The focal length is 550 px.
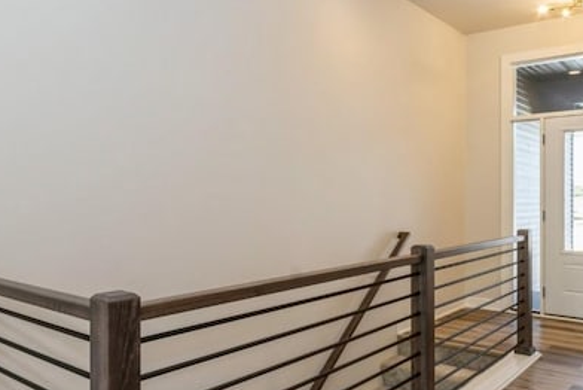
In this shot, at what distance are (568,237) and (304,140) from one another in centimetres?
317

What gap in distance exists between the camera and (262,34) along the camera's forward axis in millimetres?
3364

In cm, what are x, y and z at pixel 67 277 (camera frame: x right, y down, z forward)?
(-97, 36, 240)

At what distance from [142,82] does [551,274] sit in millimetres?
4438

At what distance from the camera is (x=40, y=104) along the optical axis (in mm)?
2334

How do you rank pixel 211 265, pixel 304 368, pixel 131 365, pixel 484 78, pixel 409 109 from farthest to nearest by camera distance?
pixel 484 78 > pixel 409 109 > pixel 304 368 > pixel 211 265 > pixel 131 365

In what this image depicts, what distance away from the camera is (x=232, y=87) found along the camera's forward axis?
3.17 meters

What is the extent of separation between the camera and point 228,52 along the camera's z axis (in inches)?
124

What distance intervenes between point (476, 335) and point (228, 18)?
3252mm

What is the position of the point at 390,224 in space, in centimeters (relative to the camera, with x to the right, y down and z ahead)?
(83, 24, 453)

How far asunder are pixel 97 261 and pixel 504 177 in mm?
4328

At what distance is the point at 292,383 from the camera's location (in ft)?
11.5

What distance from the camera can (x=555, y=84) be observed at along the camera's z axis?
17.9 feet

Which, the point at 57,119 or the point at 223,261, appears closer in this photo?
the point at 57,119

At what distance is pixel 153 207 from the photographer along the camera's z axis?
2739 millimetres

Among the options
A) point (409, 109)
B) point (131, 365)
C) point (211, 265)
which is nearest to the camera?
point (131, 365)

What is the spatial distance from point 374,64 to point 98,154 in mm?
2545

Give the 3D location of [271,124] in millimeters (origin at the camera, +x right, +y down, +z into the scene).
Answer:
(-122, -441, 3414)

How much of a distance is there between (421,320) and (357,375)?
1570mm

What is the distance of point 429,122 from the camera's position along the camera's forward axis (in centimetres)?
514

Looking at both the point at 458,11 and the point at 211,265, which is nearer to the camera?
the point at 211,265

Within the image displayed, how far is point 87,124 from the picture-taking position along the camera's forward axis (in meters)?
2.49
